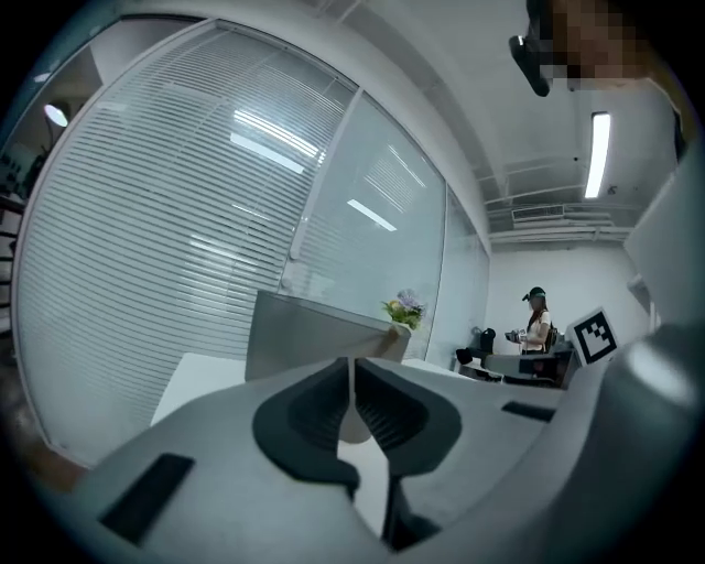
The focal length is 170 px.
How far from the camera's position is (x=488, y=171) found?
2.06 metres

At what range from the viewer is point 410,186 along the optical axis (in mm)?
986

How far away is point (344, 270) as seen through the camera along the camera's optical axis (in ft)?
2.26

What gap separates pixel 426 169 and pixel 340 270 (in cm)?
119.4

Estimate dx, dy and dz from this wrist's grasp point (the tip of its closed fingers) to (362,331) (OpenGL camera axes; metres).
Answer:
(0.012, -0.033, -0.158)

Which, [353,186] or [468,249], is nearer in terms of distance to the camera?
[353,186]

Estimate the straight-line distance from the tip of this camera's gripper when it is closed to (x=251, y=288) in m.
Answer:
0.49

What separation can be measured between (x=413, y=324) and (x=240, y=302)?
0.65m

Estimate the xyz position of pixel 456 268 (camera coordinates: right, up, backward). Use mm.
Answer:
(1034, 108, -1470)

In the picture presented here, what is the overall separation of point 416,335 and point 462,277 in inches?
39.46

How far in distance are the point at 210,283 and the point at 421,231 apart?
1.14 metres

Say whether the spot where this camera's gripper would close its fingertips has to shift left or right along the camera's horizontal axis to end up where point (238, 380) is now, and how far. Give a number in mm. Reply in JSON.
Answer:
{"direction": "left", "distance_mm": 289}

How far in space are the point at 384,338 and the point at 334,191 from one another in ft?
2.04

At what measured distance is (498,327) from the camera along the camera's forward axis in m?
2.35

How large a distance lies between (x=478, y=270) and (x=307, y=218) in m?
2.53

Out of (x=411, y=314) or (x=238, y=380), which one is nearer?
(x=238, y=380)

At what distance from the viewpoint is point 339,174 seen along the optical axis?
661 millimetres

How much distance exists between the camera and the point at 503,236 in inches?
96.23

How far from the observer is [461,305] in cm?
157.7

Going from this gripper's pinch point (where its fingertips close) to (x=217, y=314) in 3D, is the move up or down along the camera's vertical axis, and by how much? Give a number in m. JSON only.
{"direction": "down", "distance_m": 0.052}

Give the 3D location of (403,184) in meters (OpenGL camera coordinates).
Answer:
(0.332, 0.598, -0.940)

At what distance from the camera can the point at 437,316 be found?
1.21 m

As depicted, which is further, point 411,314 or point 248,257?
point 411,314

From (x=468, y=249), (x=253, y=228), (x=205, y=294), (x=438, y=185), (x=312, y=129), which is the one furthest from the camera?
(x=468, y=249)

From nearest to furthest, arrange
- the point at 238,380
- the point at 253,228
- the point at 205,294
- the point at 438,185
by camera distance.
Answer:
the point at 238,380, the point at 205,294, the point at 253,228, the point at 438,185

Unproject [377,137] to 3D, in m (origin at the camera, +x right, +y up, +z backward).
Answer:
(0.156, 0.850, -0.809)

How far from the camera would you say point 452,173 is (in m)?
1.49
